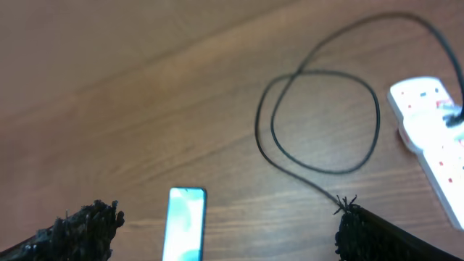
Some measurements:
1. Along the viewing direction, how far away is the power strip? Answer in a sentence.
In camera coordinates, the power strip has a depth of 33.4 cm.
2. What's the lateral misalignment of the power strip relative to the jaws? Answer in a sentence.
With respect to the gripper tips, the lateral displacement of the power strip is 26.9 cm to the right.
